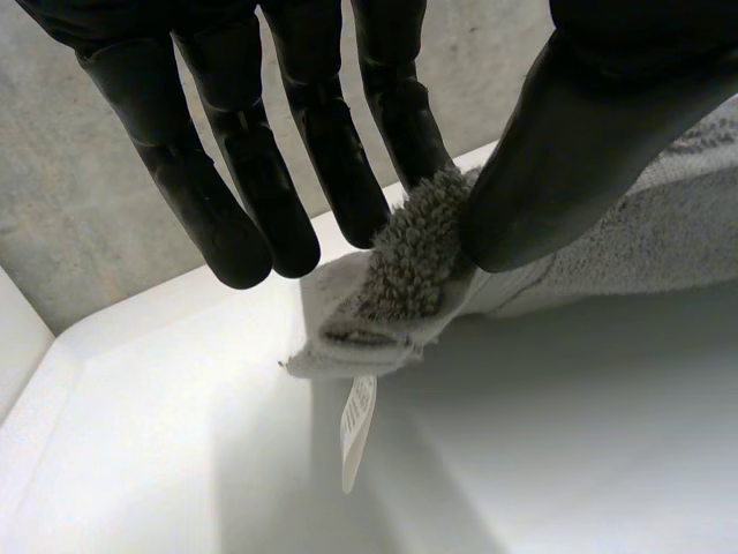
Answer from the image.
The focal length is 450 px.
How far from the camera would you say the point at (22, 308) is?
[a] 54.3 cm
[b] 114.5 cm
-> a
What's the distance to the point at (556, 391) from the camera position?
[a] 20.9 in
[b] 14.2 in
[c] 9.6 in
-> c
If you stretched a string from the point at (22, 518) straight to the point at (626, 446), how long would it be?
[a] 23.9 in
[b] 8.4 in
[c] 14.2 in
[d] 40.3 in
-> c
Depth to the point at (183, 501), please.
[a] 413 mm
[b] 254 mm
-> b
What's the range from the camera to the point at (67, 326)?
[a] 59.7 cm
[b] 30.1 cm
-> a
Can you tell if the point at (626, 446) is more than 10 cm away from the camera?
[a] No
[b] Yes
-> b
